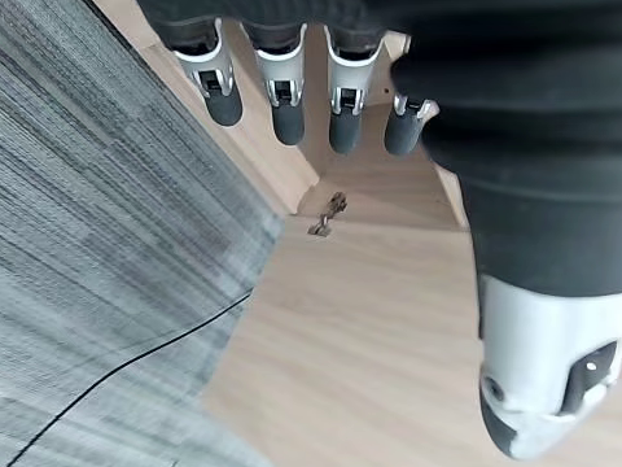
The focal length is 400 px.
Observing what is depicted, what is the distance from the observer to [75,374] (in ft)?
2.09

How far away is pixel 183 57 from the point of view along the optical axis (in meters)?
0.13

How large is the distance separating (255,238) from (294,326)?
23.6 cm

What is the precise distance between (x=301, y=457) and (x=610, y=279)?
598 mm

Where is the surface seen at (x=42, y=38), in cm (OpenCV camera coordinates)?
(-36.0, -26.1, 55.7)

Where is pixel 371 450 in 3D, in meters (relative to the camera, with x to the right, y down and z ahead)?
(0.078, 0.282, 0.519)

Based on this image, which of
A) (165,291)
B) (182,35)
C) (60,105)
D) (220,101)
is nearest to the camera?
(182,35)

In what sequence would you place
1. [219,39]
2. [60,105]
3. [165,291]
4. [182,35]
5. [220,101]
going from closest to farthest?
1. [182,35]
2. [219,39]
3. [220,101]
4. [60,105]
5. [165,291]

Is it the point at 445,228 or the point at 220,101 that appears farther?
the point at 445,228

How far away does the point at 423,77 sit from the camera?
0.07 m

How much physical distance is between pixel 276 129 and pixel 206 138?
59.0 cm

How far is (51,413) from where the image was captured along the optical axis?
2.036 feet

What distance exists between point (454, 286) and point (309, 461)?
1.042ft

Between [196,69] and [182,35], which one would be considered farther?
[196,69]

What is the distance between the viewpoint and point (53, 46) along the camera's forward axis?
0.57 meters

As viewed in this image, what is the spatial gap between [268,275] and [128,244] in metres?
0.25

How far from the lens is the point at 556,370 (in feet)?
0.23

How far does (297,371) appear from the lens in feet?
2.10

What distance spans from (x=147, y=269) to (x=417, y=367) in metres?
0.47

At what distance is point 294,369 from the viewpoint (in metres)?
0.65

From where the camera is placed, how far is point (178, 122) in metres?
0.70

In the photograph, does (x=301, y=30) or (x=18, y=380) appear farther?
(x=18, y=380)

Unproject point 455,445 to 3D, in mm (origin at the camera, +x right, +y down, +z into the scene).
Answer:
(170, 249, 469)
